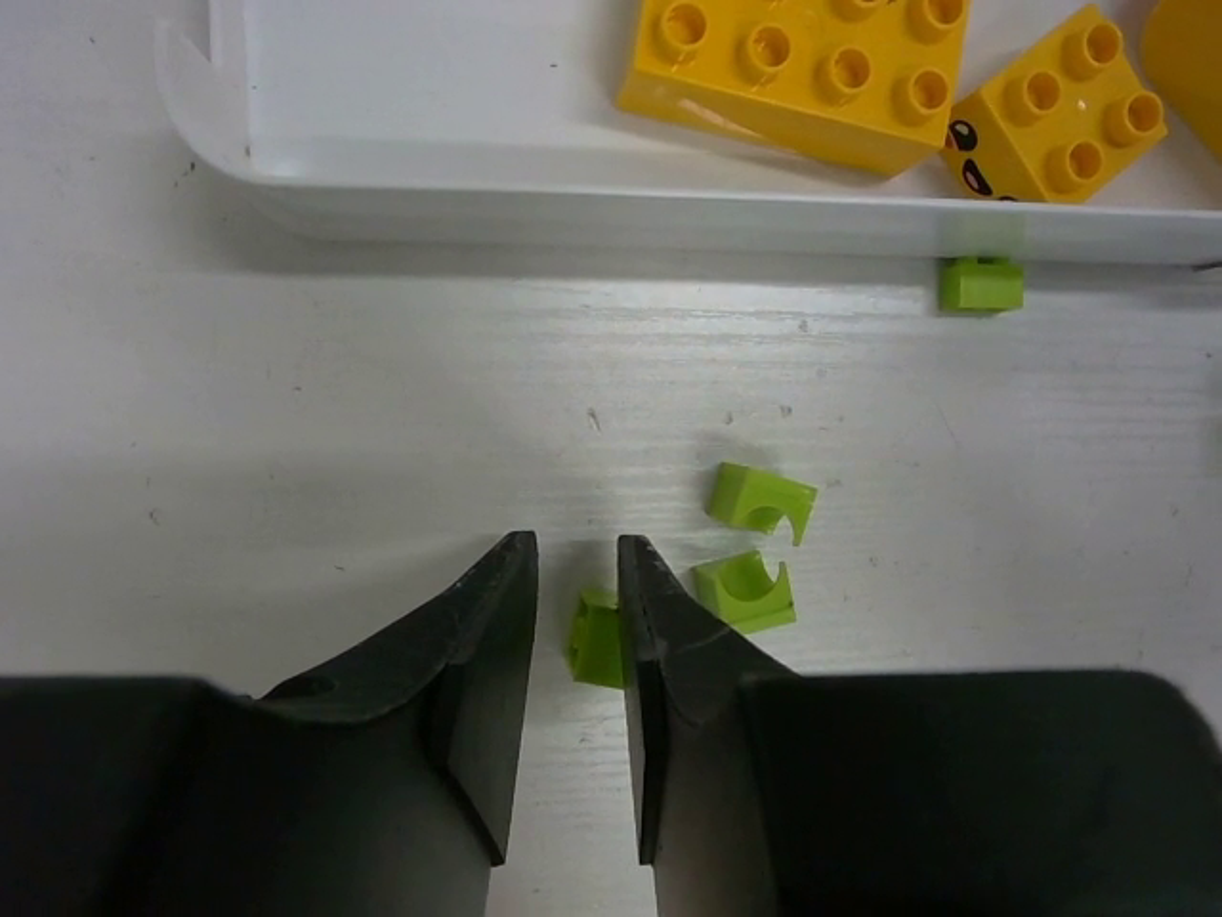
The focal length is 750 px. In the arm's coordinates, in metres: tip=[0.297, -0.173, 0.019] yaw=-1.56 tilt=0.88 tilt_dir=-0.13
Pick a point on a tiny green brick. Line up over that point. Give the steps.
Tiny green brick: pixel (596, 663)
Spot straight below the gripper: (578, 543)
Offset right in the picture ≈ 0.002 m
Offset up in the picture ≈ -0.024 m
Picture right, in the arm's axes = (cos(yaw), sin(yaw)) = (cos(-1.56), sin(-1.56)) = (0.011, -1.000)
Picture up, in the arm's axes = (-sin(yaw), cos(yaw)) = (1.000, 0.011)
Move = offset right · picture right + offset up · picture up = 0.002 · (0.011, -1.000) + (-0.024) · (1.000, 0.011) = (-0.024, -0.002) m
Target = tip + move = (0.297, -0.173) + (-0.024, -0.002) = (0.273, -0.175) m
Length of the move = √((-0.024)² + (-0.002)²) = 0.024 m
Already lined up (within 0.02 m)? 0.024 ≥ 0.02, so no
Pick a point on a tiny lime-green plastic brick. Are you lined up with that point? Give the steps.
Tiny lime-green plastic brick: pixel (753, 497)
Spot straight below the gripper: (578, 543)
Offset right in the picture ≈ 0.033 m
Offset up in the picture ≈ 0.010 m
Picture right, in the arm's axes = (cos(yaw), sin(yaw)) = (cos(-1.56), sin(-1.56)) = (0.011, -1.000)
Picture up, in the arm's axes = (-sin(yaw), cos(yaw)) = (1.000, 0.011)
Move = offset right · picture right + offset up · picture up = 0.033 · (0.011, -1.000) + 0.010 · (1.000, 0.011) = (0.010, -0.033) m
Target = tip + move = (0.297, -0.173) + (0.010, -0.033) = (0.307, -0.206) m
Length of the move = √(0.010² + (-0.033)²) = 0.034 m
Lined up (within 0.02 m)? 0.034 ≥ 0.02, so no
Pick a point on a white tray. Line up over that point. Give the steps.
White tray: pixel (375, 119)
Spot straight below the gripper: (578, 543)
Offset right in the picture ≈ -0.040 m
Offset up in the picture ≈ 0.085 m
Picture right, in the arm's axes = (cos(yaw), sin(yaw)) = (cos(-1.56), sin(-1.56)) = (0.011, -1.000)
Picture up, in the arm's axes = (-sin(yaw), cos(yaw)) = (1.000, 0.011)
Move = offset right · picture right + offset up · picture up = -0.040 · (0.011, -1.000) + 0.085 · (1.000, 0.011) = (0.085, 0.041) m
Target = tip + move = (0.297, -0.173) + (0.085, 0.041) = (0.382, -0.132) m
Length of the move = √(0.085² + 0.041²) = 0.094 m
Already lined up (within 0.02 m)? 0.094 ≥ 0.02, so no
